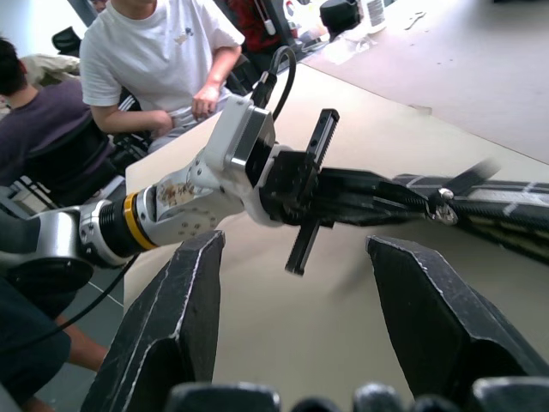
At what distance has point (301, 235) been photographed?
0.799ft

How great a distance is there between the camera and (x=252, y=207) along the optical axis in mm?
244

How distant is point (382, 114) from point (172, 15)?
81.5cm

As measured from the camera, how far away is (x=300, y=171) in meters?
0.223

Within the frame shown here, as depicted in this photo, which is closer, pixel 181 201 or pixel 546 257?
pixel 546 257

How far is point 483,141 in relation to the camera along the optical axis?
30.6 cm

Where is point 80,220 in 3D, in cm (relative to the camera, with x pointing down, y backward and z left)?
(1.4, -32.0, 18.0)

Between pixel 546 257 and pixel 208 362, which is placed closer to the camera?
pixel 208 362

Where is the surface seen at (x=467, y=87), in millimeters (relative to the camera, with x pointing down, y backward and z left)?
(-130, -369, -218)

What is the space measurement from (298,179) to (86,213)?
0.218 metres

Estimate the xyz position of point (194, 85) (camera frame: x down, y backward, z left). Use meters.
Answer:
(-0.365, -1.026, 0.229)

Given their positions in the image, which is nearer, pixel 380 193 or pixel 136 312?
pixel 136 312

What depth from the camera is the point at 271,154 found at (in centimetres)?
23.7

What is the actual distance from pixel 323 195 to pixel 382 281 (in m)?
0.143

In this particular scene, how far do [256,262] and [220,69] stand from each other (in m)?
0.880

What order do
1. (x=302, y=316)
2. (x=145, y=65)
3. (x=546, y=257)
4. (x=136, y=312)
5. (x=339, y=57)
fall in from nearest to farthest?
(x=136, y=312) < (x=546, y=257) < (x=302, y=316) < (x=339, y=57) < (x=145, y=65)

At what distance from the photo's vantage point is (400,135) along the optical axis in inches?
14.15

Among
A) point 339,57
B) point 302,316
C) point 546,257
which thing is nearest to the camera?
point 546,257

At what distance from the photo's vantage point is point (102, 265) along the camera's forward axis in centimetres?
33.0

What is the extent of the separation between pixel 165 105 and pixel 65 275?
849 millimetres

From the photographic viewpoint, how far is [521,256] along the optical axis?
0.720 ft

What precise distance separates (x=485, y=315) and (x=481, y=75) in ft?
1.324

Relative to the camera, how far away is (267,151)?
0.230m
